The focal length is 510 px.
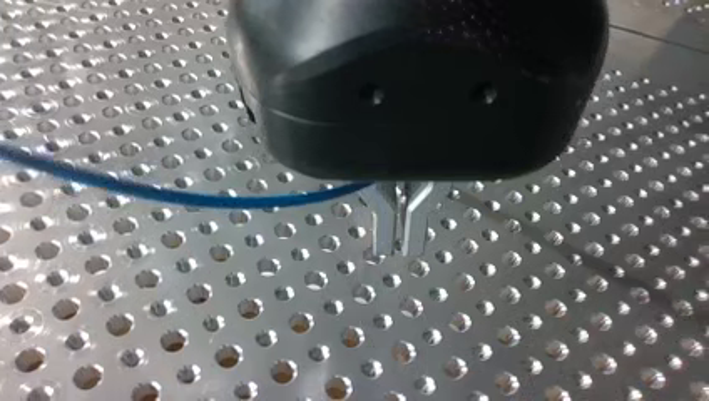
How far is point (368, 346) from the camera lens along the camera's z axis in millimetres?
192

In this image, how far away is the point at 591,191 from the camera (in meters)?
0.270

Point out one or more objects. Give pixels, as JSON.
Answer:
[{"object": "cable", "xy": [168, 194]}]

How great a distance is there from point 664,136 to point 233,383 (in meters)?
0.288

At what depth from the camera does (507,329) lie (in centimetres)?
20.6

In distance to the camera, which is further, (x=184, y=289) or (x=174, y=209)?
(x=174, y=209)

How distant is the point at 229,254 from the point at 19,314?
7.5 centimetres

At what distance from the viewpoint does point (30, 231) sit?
0.654 feet

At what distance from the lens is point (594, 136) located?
303 mm

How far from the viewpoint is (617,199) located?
0.268m

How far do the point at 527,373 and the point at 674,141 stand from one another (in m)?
0.201

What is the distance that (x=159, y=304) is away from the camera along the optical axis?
189mm

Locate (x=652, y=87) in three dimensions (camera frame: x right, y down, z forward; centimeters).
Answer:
(20.1, -8.4, 34.8)

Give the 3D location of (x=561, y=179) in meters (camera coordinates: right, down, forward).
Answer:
(0.107, -0.017, 0.270)

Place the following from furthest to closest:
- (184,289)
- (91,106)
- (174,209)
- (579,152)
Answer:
(579,152) → (91,106) → (174,209) → (184,289)

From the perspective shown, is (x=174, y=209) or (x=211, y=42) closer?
(x=174, y=209)

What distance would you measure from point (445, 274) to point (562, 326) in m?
0.052

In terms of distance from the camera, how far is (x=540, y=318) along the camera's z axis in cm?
21.2
